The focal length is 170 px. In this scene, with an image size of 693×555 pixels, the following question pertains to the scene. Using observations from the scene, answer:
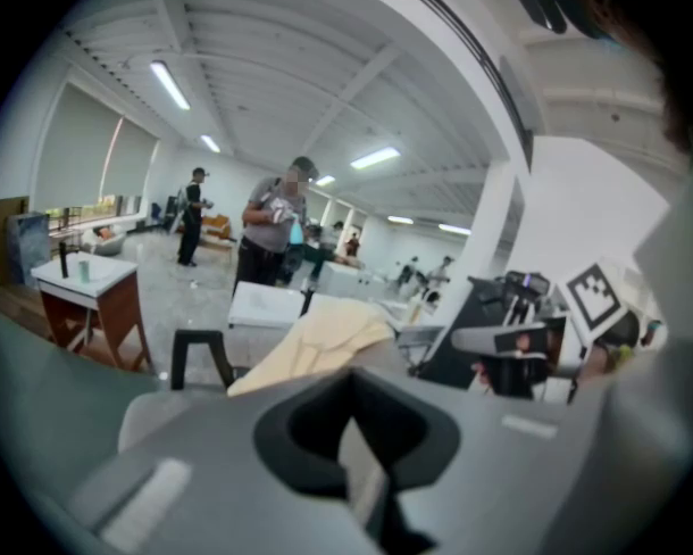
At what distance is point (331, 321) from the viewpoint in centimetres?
31.7

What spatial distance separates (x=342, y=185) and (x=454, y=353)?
5.688 m

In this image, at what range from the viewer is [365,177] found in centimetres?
413.9

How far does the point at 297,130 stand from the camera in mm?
2555

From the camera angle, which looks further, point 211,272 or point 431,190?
point 431,190

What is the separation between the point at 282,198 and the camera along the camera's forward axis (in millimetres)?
1233

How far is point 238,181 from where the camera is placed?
4397mm

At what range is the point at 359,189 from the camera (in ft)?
15.742

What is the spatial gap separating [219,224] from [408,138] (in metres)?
5.509

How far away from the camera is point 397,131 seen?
1.912 meters

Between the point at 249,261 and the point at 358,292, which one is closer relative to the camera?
the point at 249,261

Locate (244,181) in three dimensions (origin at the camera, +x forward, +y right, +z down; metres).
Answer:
(4.486, -3.156, -3.003)

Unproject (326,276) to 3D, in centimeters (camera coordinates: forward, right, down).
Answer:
(368.1, -43.2, -1.3)

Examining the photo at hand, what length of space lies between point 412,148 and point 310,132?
184.2 centimetres

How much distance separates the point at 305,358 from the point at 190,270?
3.203 m

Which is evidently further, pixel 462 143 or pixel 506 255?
pixel 506 255

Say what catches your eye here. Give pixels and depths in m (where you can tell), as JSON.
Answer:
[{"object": "wooden-legged table", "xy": [92, 289]}, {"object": "garment", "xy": [317, 339], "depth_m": 0.302}]

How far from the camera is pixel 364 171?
147.35 inches
